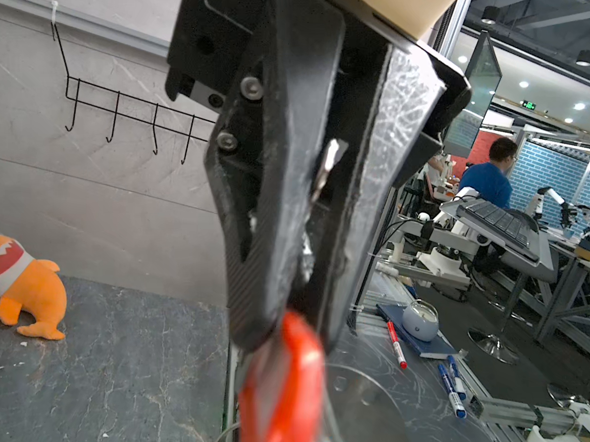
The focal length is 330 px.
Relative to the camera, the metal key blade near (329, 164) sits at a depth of 0.076m.
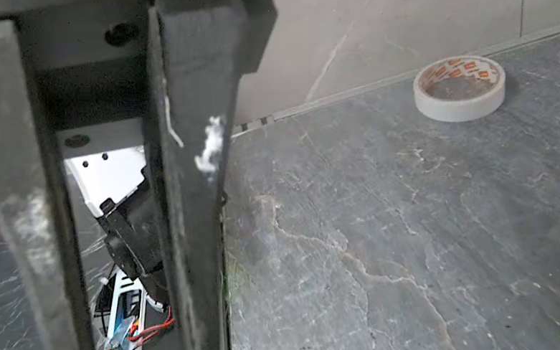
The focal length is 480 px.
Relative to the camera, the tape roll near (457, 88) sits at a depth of 0.645m.
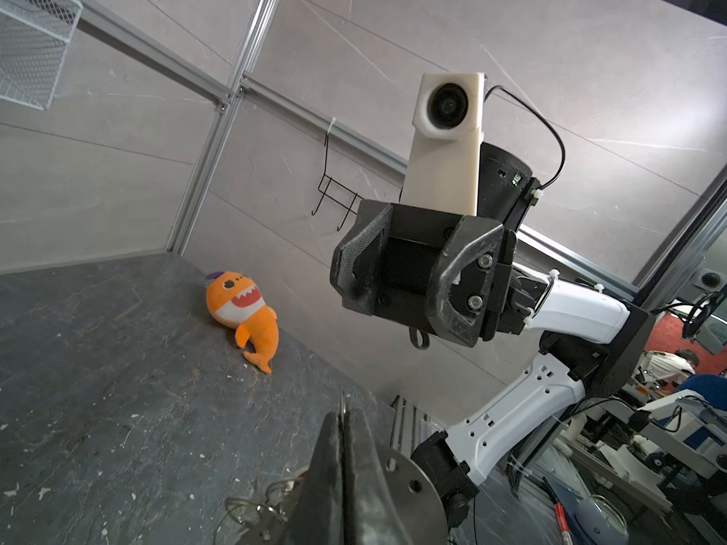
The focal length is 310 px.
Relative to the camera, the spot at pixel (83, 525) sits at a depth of 0.295m.
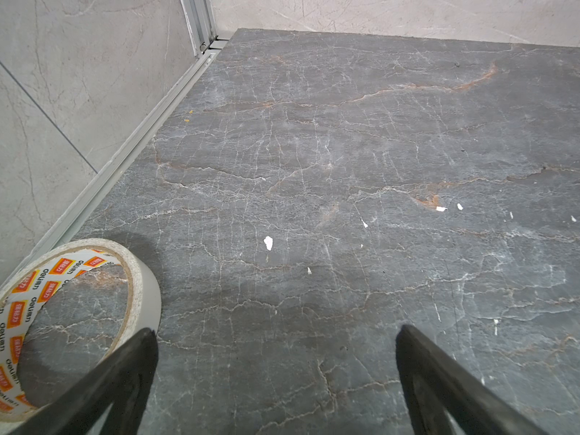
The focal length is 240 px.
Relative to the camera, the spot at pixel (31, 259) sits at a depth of 0.221m.
